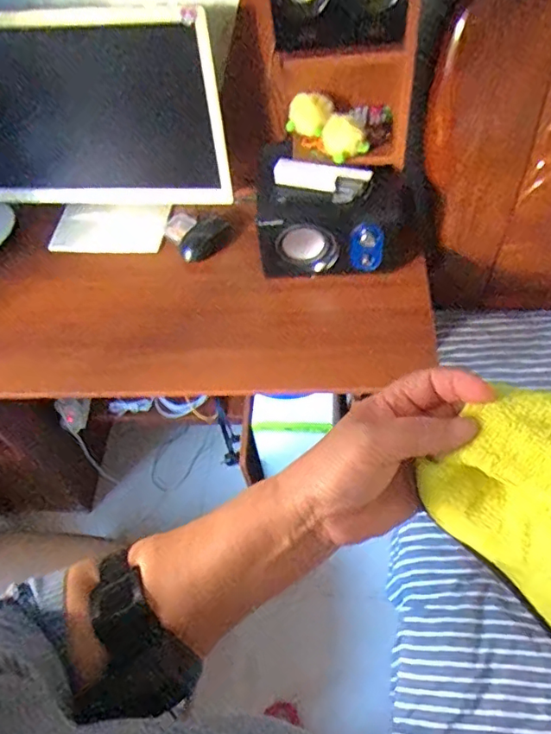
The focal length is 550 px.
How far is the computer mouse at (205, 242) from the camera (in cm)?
104.5
